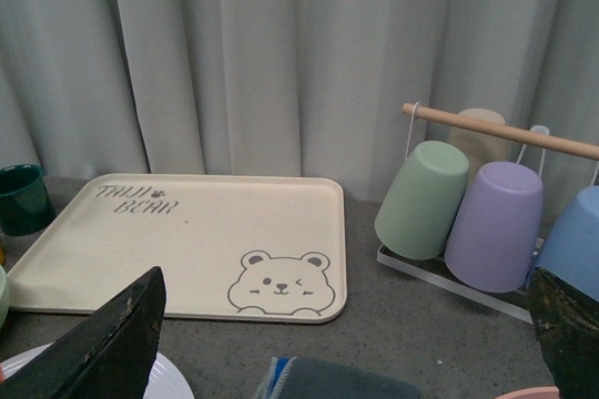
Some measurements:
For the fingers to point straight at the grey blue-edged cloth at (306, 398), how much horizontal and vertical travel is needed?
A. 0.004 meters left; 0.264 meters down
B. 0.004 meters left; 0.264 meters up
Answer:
A. 0.004 meters left; 0.264 meters down
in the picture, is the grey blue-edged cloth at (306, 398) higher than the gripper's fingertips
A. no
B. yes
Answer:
A. no
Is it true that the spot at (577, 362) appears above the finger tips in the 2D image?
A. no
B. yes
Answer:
A. no
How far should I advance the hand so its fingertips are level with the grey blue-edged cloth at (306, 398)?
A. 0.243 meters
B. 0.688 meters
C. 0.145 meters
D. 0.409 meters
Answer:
C. 0.145 meters
